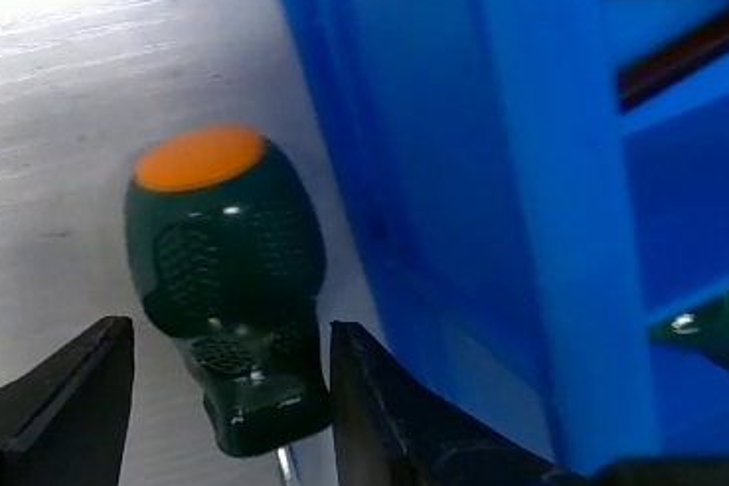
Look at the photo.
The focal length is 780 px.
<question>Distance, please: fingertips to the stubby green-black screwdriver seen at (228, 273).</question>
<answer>2.6 centimetres</answer>
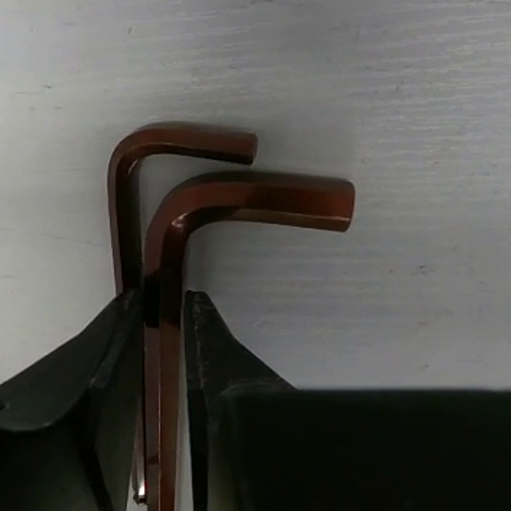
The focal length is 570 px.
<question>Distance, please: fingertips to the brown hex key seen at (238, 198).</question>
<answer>3.8 centimetres</answer>
